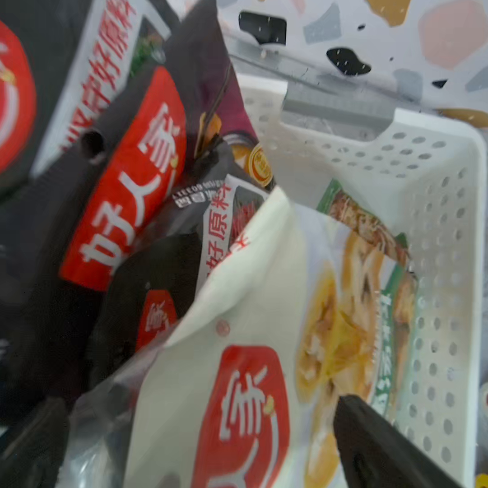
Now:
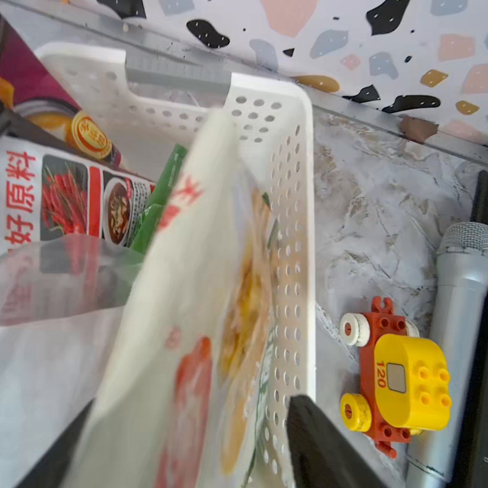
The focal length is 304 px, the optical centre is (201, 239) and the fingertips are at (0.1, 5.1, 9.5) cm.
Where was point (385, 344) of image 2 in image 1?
out of view
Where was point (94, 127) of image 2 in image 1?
[264, 158]
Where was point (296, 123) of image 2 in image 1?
[461, 165]
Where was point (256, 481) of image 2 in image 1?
out of view
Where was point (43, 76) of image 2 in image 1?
[240, 111]
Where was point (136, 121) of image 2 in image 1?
[275, 146]
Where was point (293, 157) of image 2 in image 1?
[452, 201]
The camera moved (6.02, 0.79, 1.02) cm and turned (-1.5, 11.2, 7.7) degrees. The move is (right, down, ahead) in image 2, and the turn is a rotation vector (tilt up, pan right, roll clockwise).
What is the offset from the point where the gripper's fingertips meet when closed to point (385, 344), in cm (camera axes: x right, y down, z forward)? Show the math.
Same point in image 1: out of view, so can't triangulate
Depth ≈ 24.9 cm
Right of the camera ≈ 15.1 cm
Down from the camera ≈ 8.0 cm
Offset = (right, down, depth) − fingertips = (15.1, 8.0, 24.9) − (0.1, 5.1, 9.5) = (15.0, 2.9, 15.4) cm
Between the fingers? no
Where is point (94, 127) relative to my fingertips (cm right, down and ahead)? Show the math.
Same point in image 1: (264, 158)
Lens distortion: small
With the camera's turn undone = (264, 158) rotated by (1.5, -11.2, -7.7) degrees = (192, 147)
Parallax in x = 192 − 94 = 98 px
Pixels from centre = 192 − 201 = -9 px
Depth = (focal length × move right − pixels from centre × move ahead) / parallax = (304 × 6.02 − (-9) × 1.02) / 98 = (1830.08 − (-9.18)) / 98 = 1839.26 / 98 = 18.8 cm
Right of the camera ≈ -6.7 cm
Down from the camera ≈ -6.5 cm
Offset = (right, down, depth) − fingertips = (-6.7, -6.5, 18.8) − (0.1, 5.1, 9.5) = (-6.8, -11.6, 9.3) cm
Between the fingers? no
